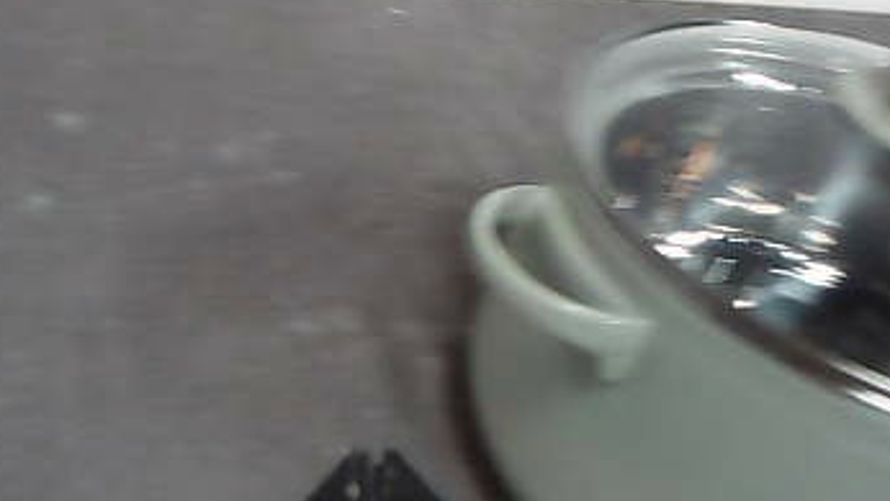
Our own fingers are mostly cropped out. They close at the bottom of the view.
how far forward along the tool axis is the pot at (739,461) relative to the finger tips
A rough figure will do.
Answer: 0.18 meters
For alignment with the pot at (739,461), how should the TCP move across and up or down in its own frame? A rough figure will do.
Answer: 0.10 meters right, 0.10 meters down
